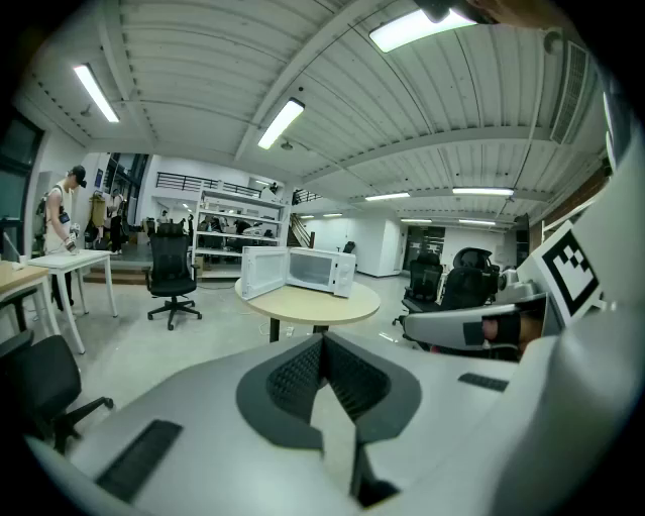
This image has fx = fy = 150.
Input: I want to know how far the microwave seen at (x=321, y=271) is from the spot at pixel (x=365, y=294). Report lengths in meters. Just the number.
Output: 0.35
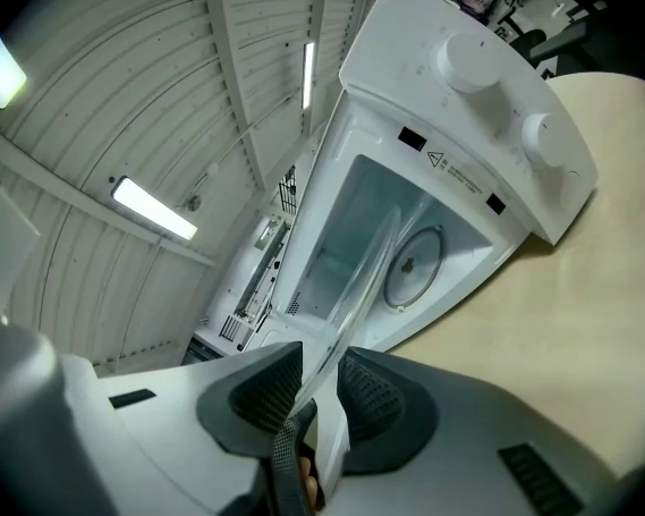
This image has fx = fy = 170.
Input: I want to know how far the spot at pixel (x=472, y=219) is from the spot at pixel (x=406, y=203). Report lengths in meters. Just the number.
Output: 0.27
